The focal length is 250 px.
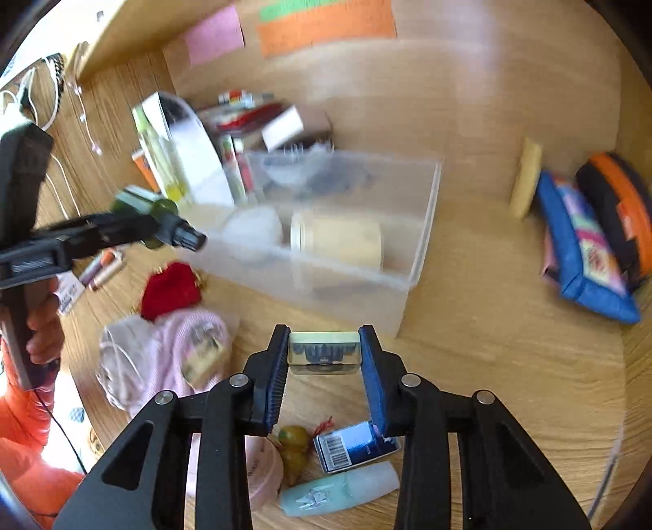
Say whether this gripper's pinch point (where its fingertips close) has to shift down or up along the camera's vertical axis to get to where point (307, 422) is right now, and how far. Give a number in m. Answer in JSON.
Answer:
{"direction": "down", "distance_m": 0.067}

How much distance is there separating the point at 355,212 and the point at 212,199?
0.182 metres

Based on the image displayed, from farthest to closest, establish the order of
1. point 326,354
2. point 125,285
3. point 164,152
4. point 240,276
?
1. point 164,152
2. point 125,285
3. point 240,276
4. point 326,354

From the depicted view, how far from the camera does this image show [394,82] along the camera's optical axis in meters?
0.248

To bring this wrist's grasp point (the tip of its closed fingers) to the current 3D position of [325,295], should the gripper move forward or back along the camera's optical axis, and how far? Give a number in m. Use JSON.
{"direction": "forward", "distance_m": 0.051}

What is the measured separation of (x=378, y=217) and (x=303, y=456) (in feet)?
0.813

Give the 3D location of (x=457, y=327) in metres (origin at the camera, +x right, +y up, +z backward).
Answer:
(0.108, -0.046, -0.177)

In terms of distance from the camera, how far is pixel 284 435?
132mm

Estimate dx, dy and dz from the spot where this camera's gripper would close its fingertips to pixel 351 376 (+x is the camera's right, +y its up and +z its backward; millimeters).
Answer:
(20, -40, -39)

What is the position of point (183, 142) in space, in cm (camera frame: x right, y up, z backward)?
(-22.0, 20.4, -32.0)

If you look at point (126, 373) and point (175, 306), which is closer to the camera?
point (126, 373)

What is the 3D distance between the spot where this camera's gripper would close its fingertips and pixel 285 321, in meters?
0.089

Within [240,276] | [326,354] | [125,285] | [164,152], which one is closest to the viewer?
[326,354]

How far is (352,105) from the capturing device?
0.982 ft

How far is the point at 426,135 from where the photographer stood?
11.16 inches

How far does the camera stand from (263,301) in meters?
0.230

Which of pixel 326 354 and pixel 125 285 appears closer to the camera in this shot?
pixel 326 354

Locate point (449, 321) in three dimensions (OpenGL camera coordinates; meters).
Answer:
(0.103, -0.041, -0.182)

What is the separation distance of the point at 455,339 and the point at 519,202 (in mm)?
207

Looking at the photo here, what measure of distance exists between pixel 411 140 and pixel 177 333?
35.7 cm

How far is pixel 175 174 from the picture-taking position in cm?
37.3

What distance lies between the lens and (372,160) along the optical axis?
0.243 meters

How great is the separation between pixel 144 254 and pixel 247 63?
0.359m

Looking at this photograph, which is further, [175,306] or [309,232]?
[175,306]

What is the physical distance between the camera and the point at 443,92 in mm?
228

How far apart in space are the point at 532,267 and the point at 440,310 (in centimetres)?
12.6

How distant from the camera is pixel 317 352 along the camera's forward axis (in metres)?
0.110
